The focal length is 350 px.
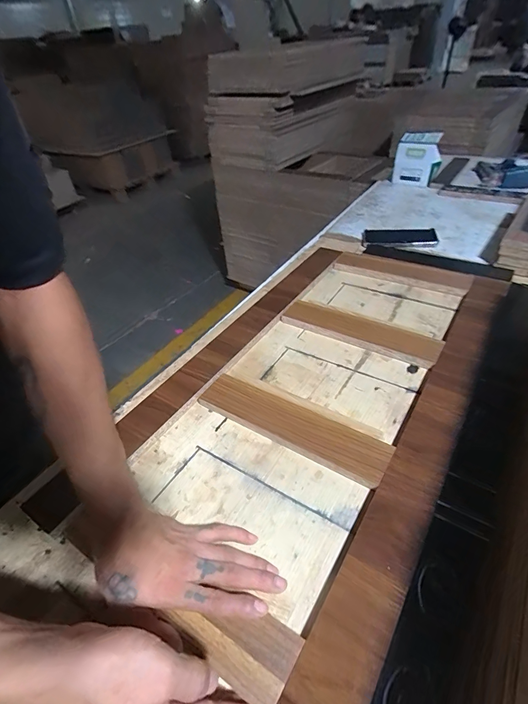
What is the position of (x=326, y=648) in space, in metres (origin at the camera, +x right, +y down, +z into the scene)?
(0.052, 0.251, 0.279)

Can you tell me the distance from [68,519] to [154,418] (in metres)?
0.157

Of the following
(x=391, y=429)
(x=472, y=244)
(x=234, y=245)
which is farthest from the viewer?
(x=234, y=245)

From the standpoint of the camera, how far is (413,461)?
41.1 cm

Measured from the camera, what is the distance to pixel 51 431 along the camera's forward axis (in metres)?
0.317

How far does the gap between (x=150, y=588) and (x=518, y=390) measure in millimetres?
502

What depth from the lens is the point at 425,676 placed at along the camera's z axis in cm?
25.9

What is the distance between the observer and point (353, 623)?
0.292 meters

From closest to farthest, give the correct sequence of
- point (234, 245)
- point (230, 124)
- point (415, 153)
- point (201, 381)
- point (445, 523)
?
point (445, 523)
point (201, 381)
point (415, 153)
point (230, 124)
point (234, 245)

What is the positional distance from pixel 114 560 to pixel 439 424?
0.401 meters

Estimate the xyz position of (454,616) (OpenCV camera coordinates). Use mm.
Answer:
(164, 230, 289)

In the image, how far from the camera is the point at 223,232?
210.3cm

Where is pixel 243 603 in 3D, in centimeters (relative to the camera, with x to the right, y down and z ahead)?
(-1.8, 22.3, 29.5)

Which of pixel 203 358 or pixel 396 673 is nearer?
pixel 396 673

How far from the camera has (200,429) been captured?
48.8 cm

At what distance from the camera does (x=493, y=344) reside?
22.12 inches

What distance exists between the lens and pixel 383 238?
91.2 centimetres

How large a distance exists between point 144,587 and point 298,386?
334mm

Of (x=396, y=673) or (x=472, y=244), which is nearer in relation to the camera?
(x=396, y=673)

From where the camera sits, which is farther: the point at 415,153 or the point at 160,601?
the point at 415,153

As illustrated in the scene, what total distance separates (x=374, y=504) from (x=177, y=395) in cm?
30.4

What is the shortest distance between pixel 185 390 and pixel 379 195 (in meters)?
0.947

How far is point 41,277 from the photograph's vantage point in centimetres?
31.5
